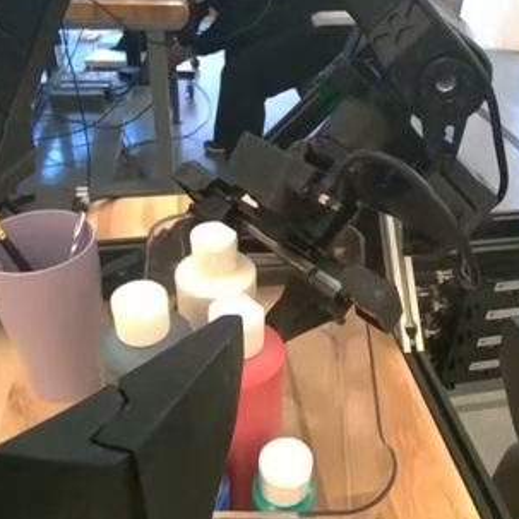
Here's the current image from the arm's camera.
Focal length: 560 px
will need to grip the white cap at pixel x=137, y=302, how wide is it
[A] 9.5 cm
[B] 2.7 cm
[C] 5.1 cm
[B] 2.7 cm
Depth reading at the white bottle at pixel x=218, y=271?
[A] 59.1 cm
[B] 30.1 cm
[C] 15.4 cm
[B] 30.1 cm
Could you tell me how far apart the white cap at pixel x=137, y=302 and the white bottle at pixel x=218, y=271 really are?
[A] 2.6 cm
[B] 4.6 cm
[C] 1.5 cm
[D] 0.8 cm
[B] 4.6 cm
